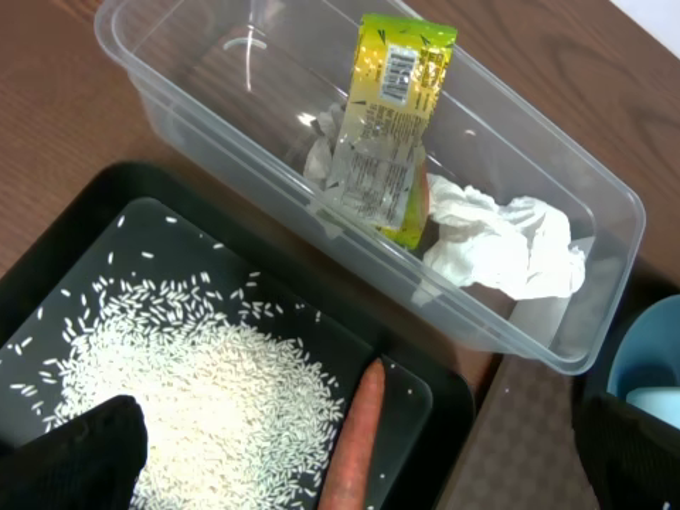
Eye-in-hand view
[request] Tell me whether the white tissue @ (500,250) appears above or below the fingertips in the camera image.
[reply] above
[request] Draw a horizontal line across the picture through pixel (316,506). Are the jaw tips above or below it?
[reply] above
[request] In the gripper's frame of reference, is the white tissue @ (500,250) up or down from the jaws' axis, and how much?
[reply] 2.3 inches down
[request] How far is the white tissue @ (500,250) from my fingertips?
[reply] 9.2 inches
